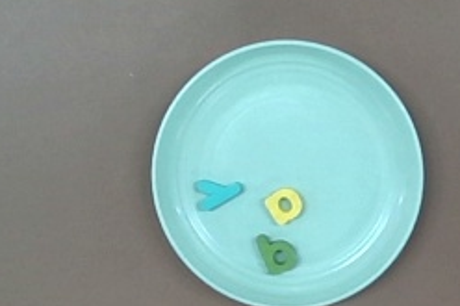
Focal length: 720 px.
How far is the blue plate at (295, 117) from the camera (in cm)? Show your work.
Real size ≈ 19.7 cm
Opposite edges: (153, 175), (421, 175)
Apparent size = 421 − 153 = 268 px
Distance from the camera = focal length × real size / apparent size = 720 × 19.7 / 268 = 52.9 cm
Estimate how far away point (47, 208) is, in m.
0.561
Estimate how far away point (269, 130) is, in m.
0.537
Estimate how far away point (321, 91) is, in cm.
52.8
